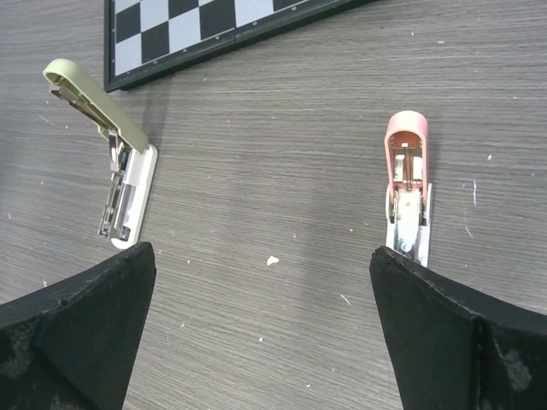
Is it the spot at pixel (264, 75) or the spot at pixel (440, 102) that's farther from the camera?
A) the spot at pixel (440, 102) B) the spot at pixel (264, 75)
B
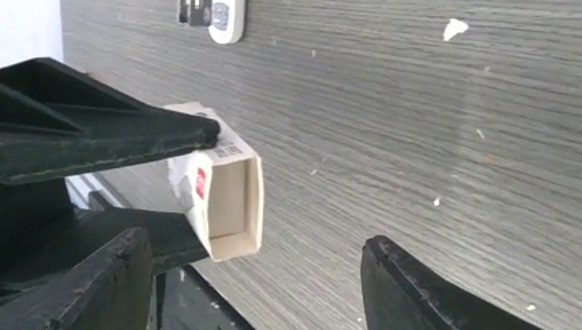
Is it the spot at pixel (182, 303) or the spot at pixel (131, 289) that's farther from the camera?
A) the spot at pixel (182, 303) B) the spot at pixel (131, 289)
A
